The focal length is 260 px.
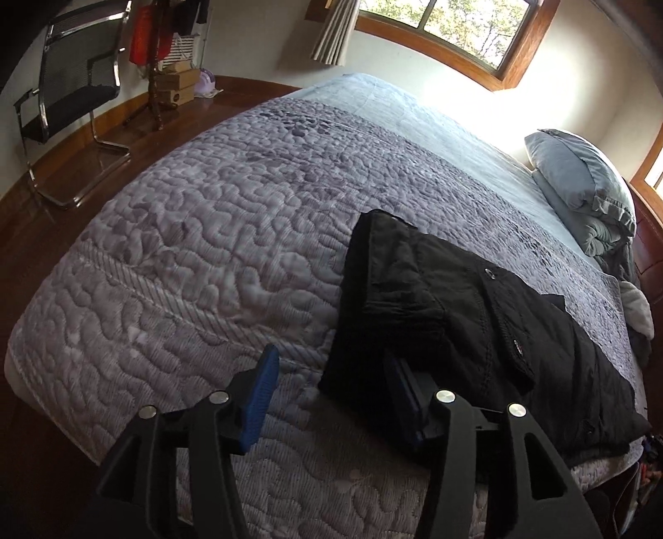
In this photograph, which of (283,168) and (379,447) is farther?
(283,168)

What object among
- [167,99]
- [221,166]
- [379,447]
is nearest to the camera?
[379,447]

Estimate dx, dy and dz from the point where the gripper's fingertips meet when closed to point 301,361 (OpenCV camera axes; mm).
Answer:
(-21, 21, 39)

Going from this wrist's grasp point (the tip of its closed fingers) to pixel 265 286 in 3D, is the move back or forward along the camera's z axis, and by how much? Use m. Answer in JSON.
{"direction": "forward", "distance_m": 0.059}

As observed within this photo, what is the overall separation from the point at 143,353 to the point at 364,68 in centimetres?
211.8

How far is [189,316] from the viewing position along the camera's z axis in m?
0.162

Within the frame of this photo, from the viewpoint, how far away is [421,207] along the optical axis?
343 millimetres

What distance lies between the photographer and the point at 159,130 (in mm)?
1143

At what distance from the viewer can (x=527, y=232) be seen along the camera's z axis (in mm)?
515

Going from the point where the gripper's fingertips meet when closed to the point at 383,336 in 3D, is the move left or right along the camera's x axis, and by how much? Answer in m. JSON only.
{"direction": "right", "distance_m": 0.023}

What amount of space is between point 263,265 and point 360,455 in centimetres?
15.9

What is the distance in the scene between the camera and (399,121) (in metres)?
0.688

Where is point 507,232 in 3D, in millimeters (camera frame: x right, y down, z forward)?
(378, -106, 444)

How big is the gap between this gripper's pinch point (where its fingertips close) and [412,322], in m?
0.046

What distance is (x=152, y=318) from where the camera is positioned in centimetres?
15.1

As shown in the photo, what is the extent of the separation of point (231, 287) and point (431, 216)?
0.284 m

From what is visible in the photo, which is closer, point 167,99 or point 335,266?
point 335,266

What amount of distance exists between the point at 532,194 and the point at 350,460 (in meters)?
1.246

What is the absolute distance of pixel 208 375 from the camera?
5.70 inches

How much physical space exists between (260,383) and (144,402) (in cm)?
10.8

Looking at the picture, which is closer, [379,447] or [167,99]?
[379,447]

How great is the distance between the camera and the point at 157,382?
12.9cm

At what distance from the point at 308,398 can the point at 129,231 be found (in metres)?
0.208

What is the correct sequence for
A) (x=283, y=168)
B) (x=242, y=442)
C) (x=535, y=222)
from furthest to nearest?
(x=535, y=222) > (x=283, y=168) > (x=242, y=442)

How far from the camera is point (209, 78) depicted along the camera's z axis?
1.474 meters

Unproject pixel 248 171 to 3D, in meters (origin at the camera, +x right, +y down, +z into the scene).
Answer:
(-0.098, -0.132, 0.271)

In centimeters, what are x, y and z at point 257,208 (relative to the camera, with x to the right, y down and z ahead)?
(-7.1, -7.1, 23.1)
